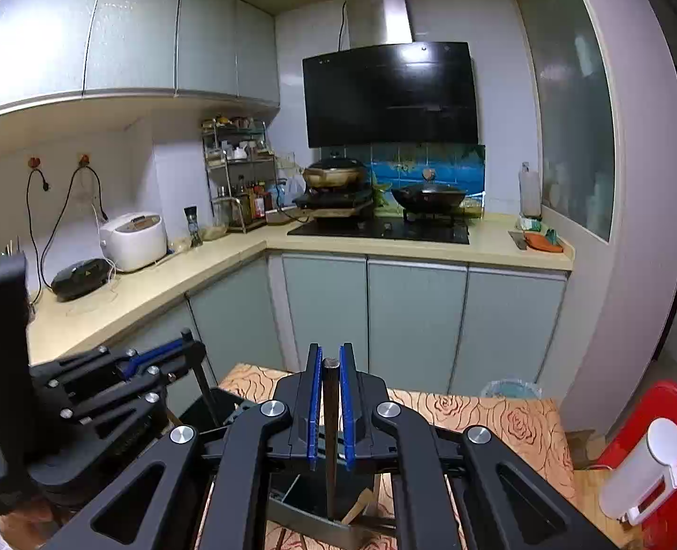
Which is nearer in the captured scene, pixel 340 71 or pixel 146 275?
pixel 146 275

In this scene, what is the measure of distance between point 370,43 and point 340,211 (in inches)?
36.20

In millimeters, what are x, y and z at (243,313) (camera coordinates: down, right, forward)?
(152, -376, 1107)

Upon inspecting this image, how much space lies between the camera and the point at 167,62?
749mm

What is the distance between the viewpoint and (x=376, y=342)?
1.17 m

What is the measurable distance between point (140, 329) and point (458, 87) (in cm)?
152.1

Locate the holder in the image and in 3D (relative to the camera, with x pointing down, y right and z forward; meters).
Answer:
(314, 520), at (0.227, -0.020, 0.196)

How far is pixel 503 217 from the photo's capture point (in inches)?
50.22

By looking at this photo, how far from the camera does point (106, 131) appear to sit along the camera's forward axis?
921 millimetres

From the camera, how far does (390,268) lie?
1022 millimetres

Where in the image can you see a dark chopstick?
(331, 445)

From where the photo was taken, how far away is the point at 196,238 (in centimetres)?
117.4

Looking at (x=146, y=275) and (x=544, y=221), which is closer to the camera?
(x=146, y=275)

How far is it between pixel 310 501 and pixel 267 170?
1.63m

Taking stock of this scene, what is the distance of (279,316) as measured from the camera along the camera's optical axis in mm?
1320

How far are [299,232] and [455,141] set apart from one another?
2.696 ft

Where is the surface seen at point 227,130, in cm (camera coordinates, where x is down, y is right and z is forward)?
(-71.8, -54.3, 123.9)

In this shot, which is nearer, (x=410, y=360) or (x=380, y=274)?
(x=380, y=274)

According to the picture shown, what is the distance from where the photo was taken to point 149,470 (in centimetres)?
4.5
